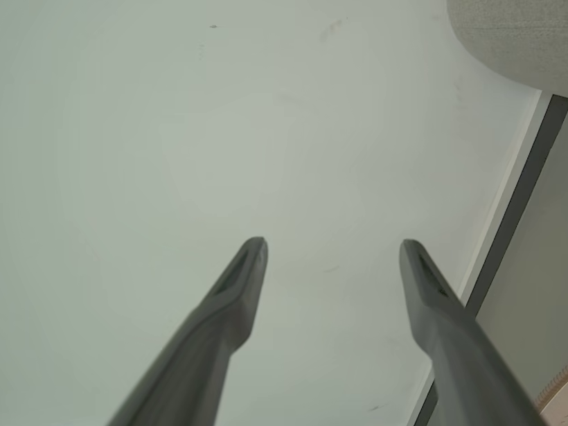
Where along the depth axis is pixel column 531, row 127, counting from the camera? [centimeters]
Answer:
53.6
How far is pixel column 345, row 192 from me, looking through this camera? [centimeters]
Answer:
60.9
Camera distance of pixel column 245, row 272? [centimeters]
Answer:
9.3
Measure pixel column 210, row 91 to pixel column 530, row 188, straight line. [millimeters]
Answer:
610
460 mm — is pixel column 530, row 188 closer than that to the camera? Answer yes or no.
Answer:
no
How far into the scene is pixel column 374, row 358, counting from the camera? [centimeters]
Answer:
81.2
